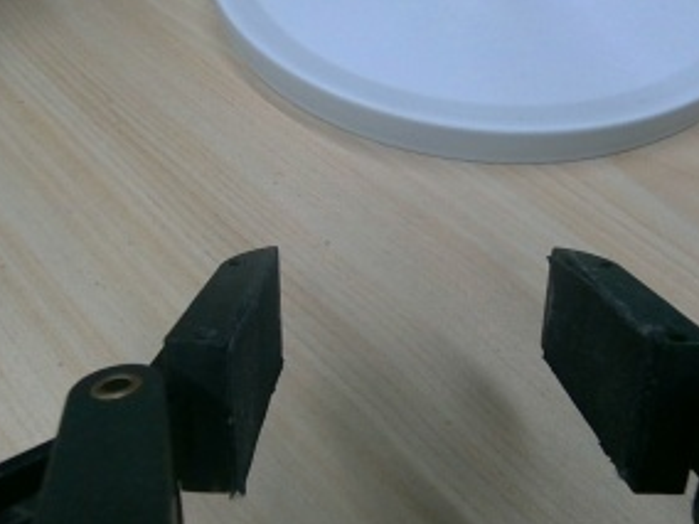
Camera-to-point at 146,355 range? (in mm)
130
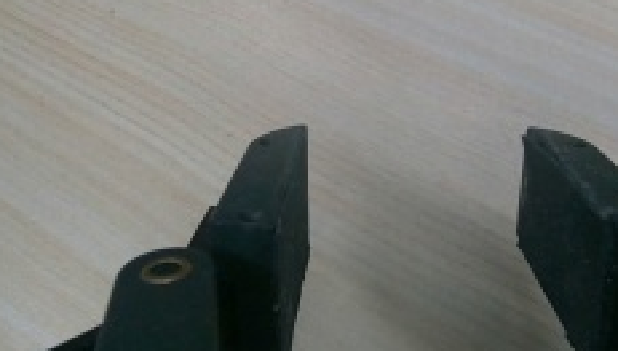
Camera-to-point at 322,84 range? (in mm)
140
